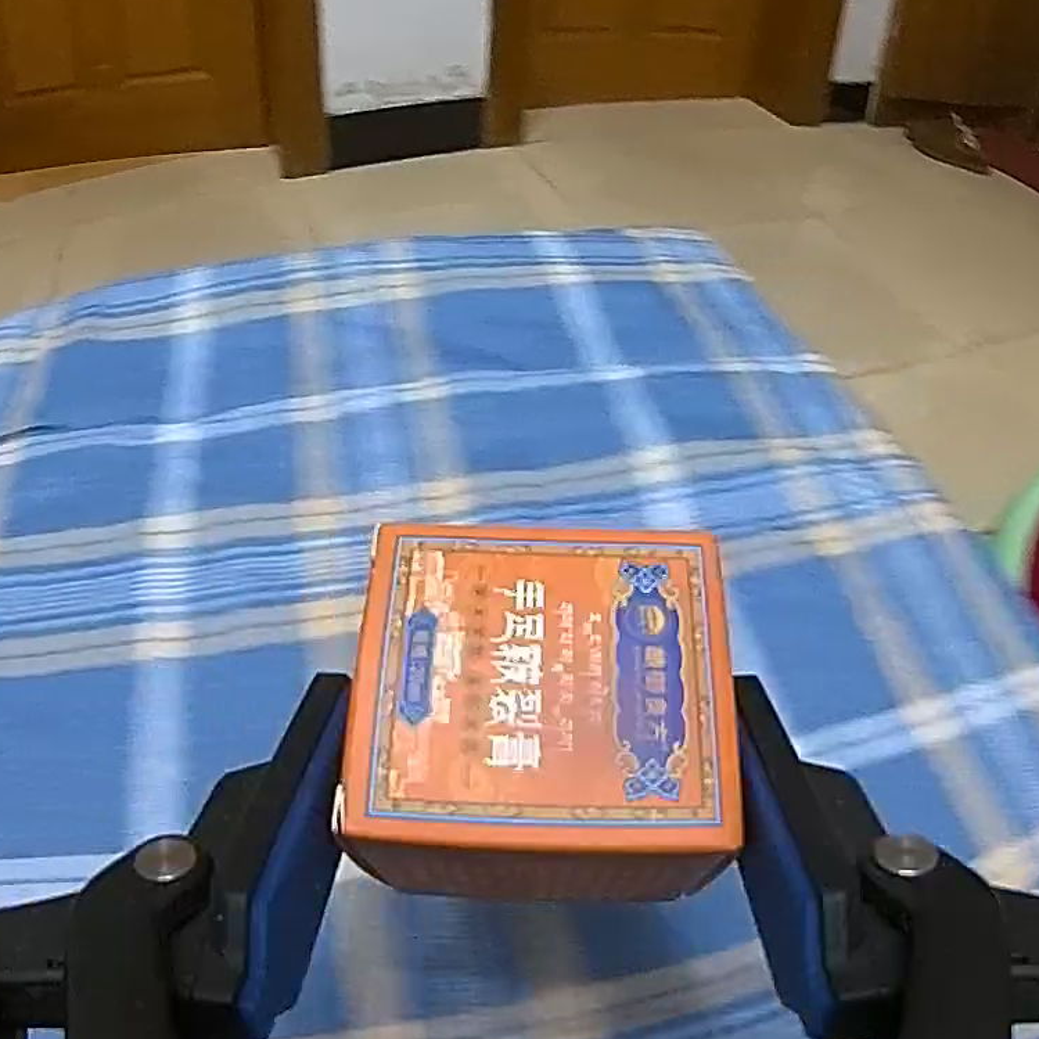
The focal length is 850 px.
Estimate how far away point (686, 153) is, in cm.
187.3
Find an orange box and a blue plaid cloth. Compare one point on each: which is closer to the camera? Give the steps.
Orange box: pixel (538, 737), depth ≈ 9.6 cm
Blue plaid cloth: pixel (53, 556), depth ≈ 22.5 cm
Compare the depths: 9.6 < 22.5
Answer: orange box
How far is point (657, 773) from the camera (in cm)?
9.4
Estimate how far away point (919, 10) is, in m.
1.958
